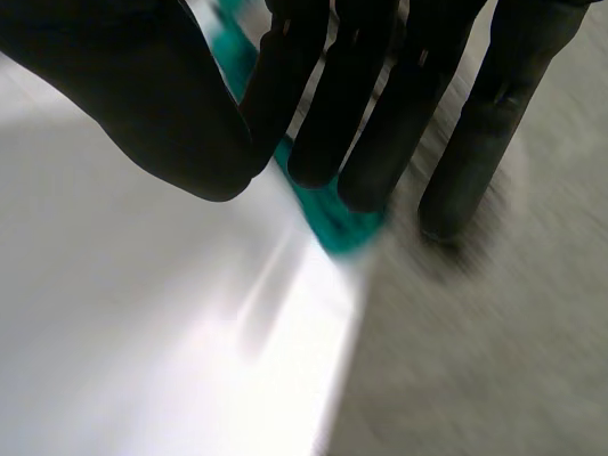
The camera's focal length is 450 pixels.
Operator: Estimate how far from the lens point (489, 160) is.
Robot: That's 11.9 cm.
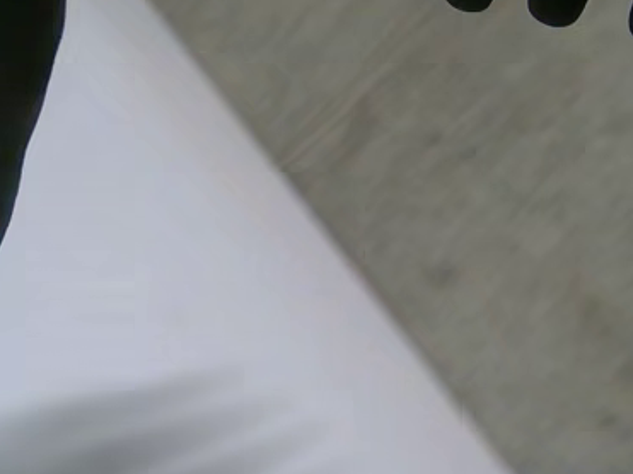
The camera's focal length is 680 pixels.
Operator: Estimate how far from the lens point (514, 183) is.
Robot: That's 64.6 cm.
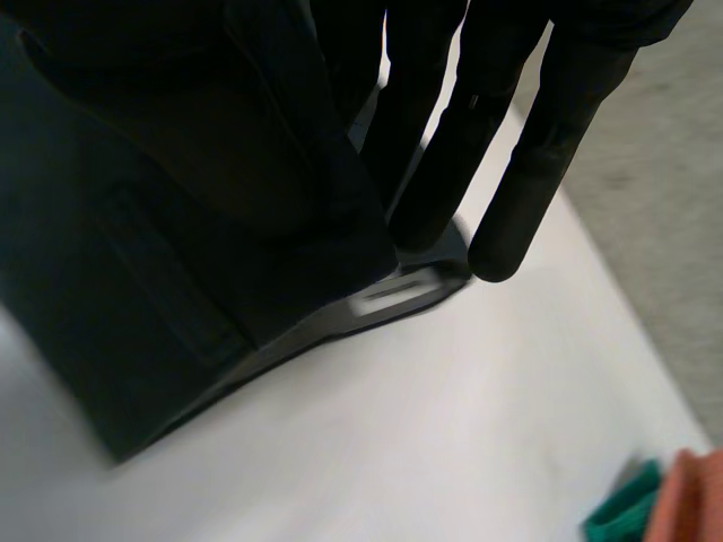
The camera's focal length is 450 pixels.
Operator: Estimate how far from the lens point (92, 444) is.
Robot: That's 16.2 cm.
